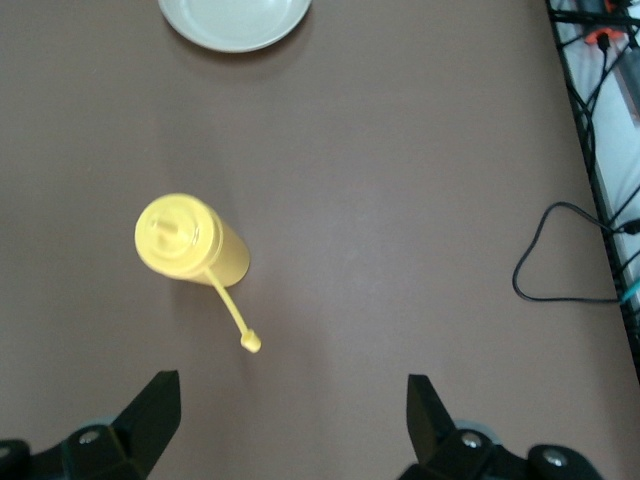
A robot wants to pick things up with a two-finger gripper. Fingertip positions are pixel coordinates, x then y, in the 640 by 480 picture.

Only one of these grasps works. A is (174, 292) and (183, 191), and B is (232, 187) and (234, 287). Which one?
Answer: A

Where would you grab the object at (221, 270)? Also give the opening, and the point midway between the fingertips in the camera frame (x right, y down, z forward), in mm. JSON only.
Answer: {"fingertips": [[149, 280], [233, 212]], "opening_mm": 87, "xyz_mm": [-106, 3, 315]}

